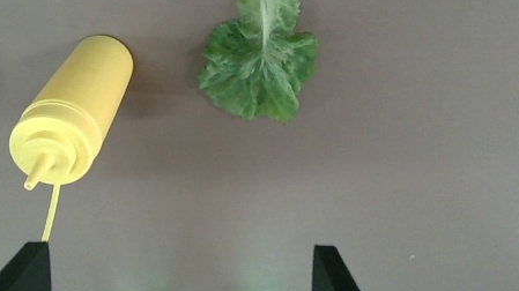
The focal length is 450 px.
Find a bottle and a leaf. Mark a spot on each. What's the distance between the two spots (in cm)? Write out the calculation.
Bottle: at (57, 139), depth ≈ 31.5 cm
Leaf: at (257, 67), depth ≈ 45.4 cm
Offset in the image plane ≈ 16.4 cm
Depth offset = 45.4 - 31.5 = 13.9 cm
Distance = sqrt(offset in the image plane^2 + depth offset^2) = sqrt(16.4^2 + 13.9^2) = 21.5 cm
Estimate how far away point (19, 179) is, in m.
0.547
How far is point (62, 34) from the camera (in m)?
0.459
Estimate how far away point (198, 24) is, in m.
0.453
